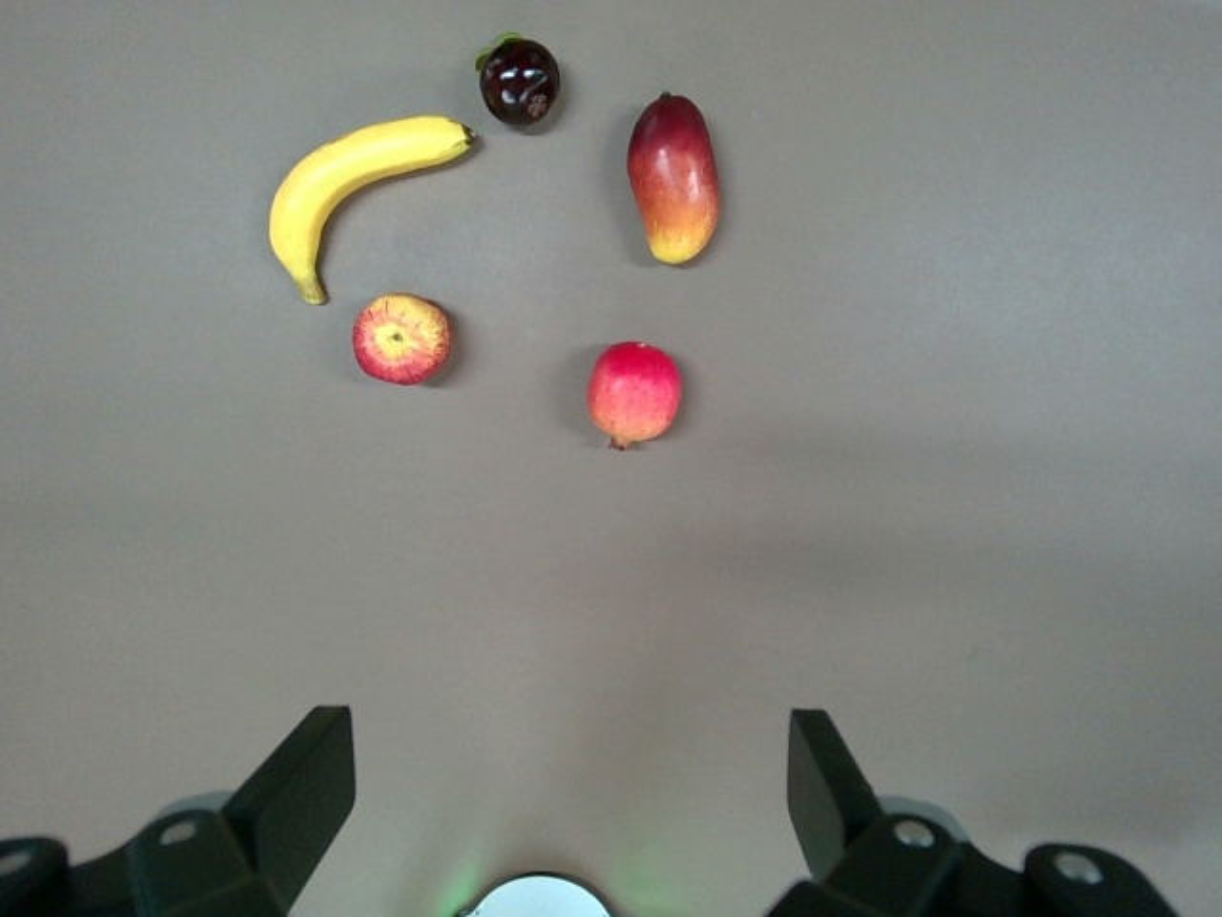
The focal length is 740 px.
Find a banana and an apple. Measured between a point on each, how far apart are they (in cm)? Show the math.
Banana: at (396, 148), depth ~ 56.5 cm
Apple: at (401, 333), depth ~ 56.4 cm
Offset in the image plane ~ 14.3 cm
Depth offset = 56.5 - 56.4 = 0.1 cm
Distance = sqrt(offset in the image plane**2 + depth offset**2) = sqrt(14.3**2 + 0.1**2) = 14.3 cm
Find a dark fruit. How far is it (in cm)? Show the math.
Location: (520, 75)
Edges: (487, 108), (549, 52)
Apparent span = sqrt((549 - 487)**2 + (108 - 52)**2) = 84 px
Actual span ~ 6.2 cm
Depth = focal length * actual span / apparent span = 740 * 6.2 / 84 = 54.6 cm
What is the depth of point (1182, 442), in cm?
64.1
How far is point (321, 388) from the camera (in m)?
0.64
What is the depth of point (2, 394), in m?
0.64
